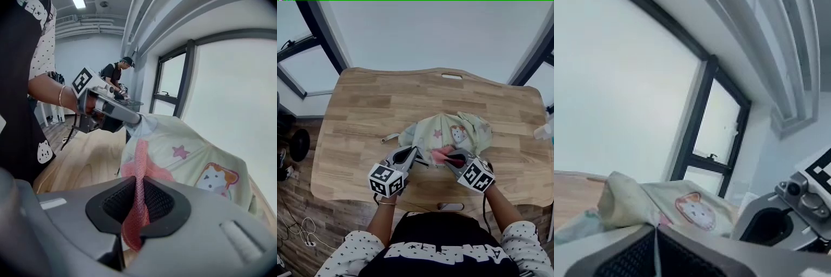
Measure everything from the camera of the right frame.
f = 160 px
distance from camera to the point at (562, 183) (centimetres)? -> Around 34.4 centimetres
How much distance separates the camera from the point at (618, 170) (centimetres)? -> Around 93.6 centimetres
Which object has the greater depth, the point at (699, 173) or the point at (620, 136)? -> The point at (699, 173)
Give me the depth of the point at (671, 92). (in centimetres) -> Around 114.3 centimetres
